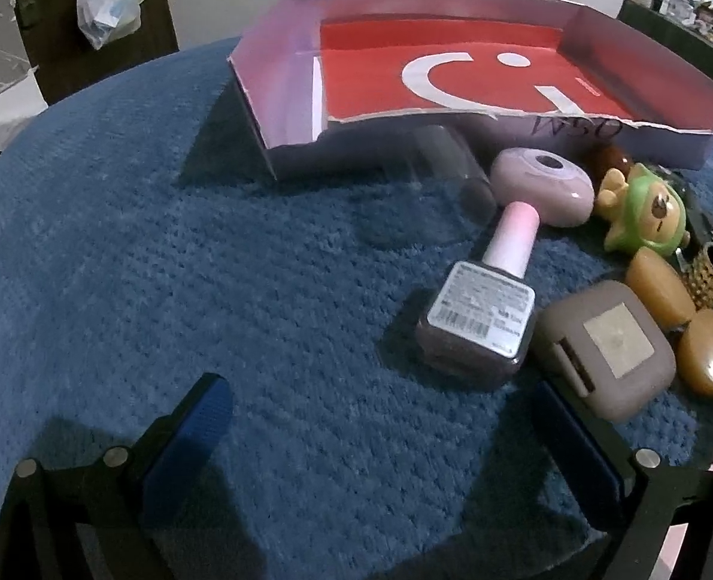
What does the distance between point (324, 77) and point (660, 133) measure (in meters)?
0.247

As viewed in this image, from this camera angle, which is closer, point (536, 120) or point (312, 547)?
point (312, 547)

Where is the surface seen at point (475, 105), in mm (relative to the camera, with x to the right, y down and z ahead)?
(80, -126, 221)

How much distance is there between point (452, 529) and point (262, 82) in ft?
0.685

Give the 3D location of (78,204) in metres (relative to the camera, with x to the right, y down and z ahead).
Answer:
(-0.188, -0.054, 0.192)

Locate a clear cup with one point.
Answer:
(443,179)

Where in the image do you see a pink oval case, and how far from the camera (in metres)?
[542,185], 0.136 metres

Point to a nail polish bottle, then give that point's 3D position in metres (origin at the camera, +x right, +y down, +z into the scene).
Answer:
[479,305], at (0.038, 0.005, 0.110)

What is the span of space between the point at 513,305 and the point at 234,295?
103 millimetres

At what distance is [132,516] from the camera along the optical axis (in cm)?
5.2

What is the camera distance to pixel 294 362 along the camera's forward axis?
0.406ft

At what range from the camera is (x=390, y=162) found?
0.169m

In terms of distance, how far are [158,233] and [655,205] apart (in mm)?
232

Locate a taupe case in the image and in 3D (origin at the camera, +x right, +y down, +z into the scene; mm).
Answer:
(605,347), at (79, 19, 98)

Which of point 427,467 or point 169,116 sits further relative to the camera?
point 169,116

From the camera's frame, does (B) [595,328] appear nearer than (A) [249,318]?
Yes

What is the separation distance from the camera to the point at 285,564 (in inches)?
3.35

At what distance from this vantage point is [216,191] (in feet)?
0.594

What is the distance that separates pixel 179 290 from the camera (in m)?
0.144

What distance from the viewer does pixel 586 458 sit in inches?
2.77

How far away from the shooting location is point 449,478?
0.321 feet
